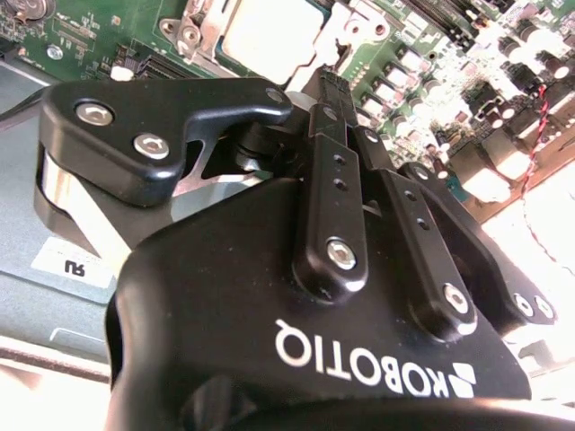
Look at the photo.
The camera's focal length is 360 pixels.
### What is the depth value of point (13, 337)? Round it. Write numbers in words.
Twelve centimetres

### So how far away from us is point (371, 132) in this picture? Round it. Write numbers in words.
Twelve centimetres

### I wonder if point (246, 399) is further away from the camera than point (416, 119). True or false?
False

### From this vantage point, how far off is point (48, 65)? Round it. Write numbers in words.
Twenty centimetres

